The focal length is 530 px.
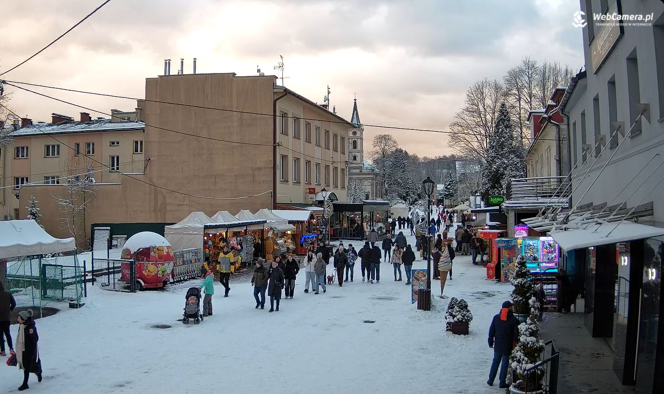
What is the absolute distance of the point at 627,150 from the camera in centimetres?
1000

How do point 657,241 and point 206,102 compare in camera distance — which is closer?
point 657,241

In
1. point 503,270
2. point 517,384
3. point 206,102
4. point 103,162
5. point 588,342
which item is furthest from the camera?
point 103,162

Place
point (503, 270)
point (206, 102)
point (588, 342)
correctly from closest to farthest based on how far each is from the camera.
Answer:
point (588, 342)
point (503, 270)
point (206, 102)

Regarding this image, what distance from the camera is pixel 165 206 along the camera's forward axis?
125ft

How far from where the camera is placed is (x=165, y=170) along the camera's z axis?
124 feet

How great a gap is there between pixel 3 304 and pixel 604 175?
13482 millimetres

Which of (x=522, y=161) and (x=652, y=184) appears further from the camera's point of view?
(x=522, y=161)

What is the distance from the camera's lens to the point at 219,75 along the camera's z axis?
120ft

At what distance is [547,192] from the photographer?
75.3 ft

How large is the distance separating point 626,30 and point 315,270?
13.2 metres

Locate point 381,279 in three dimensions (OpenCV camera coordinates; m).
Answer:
(2.20, 3.63, 23.47)

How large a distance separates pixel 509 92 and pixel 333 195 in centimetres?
2065

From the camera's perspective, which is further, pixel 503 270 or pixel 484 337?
pixel 503 270

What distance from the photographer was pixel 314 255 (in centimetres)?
2050

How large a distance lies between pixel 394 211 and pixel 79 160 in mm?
42913

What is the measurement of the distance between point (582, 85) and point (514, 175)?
108 ft

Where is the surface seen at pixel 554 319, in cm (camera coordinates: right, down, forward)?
(618, 341, 1477)

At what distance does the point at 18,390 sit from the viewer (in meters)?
9.12

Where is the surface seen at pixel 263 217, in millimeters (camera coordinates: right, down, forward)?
(-4090, 1223, 31797)

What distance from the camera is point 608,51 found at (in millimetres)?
10750

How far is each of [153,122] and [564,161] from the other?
27031mm

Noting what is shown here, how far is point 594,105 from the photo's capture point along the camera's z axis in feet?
43.0
